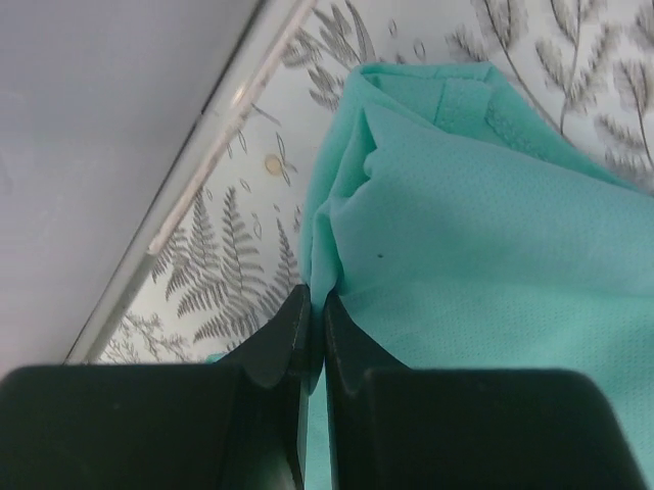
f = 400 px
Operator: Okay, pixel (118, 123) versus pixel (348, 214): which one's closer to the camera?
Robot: Pixel (348, 214)
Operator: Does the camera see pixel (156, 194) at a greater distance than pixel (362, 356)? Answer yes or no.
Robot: Yes
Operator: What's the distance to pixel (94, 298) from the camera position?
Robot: 30.1 centimetres
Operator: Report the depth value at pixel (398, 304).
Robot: 14.9 centimetres
